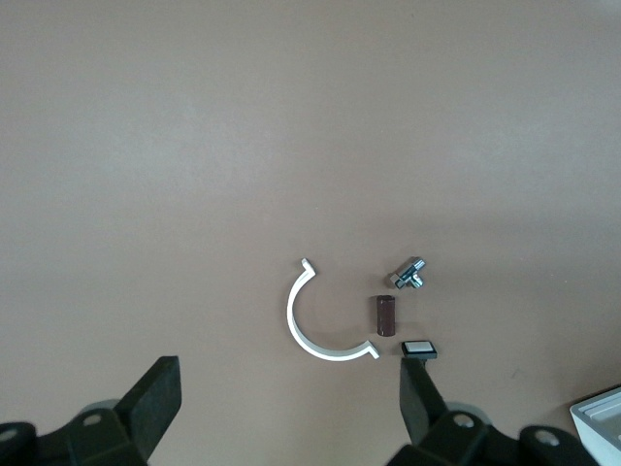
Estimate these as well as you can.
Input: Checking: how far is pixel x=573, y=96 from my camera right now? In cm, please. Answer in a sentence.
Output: It's about 57.4 cm away.
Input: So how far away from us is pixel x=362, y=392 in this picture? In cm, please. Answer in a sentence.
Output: It's roughly 64.1 cm from the lens.
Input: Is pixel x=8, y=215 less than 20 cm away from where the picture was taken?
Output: nope
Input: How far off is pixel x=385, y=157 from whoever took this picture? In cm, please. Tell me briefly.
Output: Depth: 58.5 cm.
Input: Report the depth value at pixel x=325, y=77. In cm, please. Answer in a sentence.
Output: It's 56.7 cm away.
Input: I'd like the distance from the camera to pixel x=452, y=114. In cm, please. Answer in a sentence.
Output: The depth is 57.6 cm.
